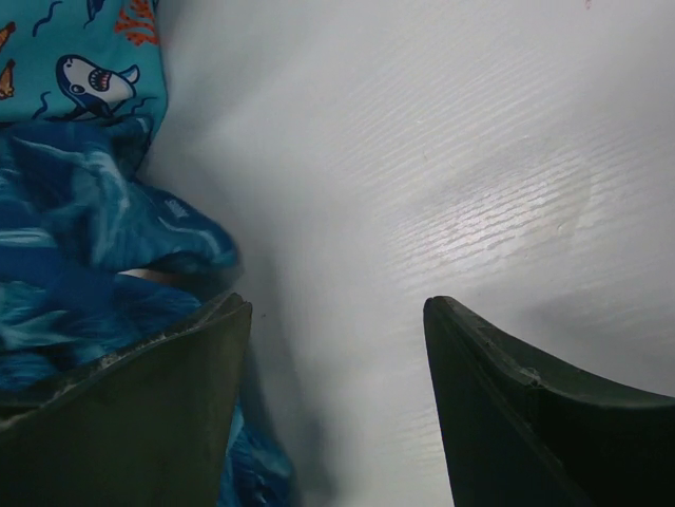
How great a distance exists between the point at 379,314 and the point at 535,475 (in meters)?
0.181

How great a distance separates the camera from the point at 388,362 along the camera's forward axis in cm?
24.6

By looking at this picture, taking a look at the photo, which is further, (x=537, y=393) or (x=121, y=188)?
(x=121, y=188)

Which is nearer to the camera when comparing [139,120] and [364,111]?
[364,111]

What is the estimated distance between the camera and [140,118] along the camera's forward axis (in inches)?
13.83

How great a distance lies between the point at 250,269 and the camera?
1.000 feet

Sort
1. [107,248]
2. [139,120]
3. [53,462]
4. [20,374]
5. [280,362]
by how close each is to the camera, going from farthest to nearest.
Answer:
[139,120] → [280,362] → [107,248] → [20,374] → [53,462]

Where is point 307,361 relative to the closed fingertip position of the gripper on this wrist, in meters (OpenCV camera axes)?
(-0.018, 0.048, 0.128)

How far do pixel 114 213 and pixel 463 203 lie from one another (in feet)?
0.627

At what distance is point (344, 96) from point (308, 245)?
9.0 cm

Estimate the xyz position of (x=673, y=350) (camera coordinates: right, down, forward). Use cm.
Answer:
(13.2, 3.8, 17.5)

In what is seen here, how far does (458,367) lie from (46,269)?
0.689ft

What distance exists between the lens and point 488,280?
21.5cm

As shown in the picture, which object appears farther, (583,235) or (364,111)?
(364,111)

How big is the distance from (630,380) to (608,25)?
0.485ft

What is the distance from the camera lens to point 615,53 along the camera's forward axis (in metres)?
0.186

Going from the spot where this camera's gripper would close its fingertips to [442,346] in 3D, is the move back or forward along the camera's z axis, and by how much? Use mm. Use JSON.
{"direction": "back", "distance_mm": 22}

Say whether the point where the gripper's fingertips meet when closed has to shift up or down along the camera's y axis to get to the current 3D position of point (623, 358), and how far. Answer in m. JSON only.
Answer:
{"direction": "down", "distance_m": 0.026}

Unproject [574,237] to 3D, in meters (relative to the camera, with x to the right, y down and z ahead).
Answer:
(0.103, -0.007, 0.194)

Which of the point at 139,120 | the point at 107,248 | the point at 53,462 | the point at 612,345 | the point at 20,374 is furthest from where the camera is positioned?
the point at 139,120

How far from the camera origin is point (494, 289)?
0.701 ft

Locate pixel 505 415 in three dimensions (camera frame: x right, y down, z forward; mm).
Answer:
(30, 29, 80)

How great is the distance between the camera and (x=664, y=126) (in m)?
0.176

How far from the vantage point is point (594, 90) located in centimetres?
19.0

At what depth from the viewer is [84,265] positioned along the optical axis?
0.813 feet

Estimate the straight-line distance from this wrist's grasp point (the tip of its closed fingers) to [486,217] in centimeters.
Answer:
10.4

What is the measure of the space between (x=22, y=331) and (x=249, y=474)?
0.453ft
